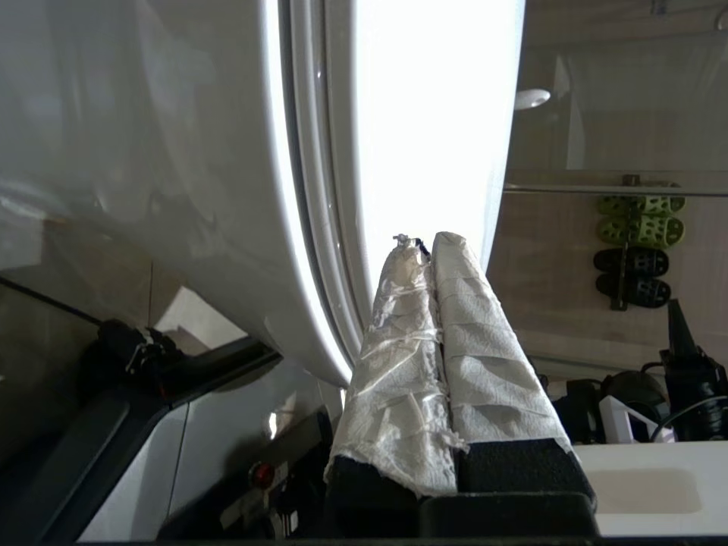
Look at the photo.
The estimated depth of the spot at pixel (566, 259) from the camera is 1646 millimetres.
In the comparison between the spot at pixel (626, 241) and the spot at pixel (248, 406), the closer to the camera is the spot at pixel (248, 406).
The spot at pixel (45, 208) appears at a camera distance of 516 millimetres.
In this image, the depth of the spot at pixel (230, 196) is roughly 270 millimetres.
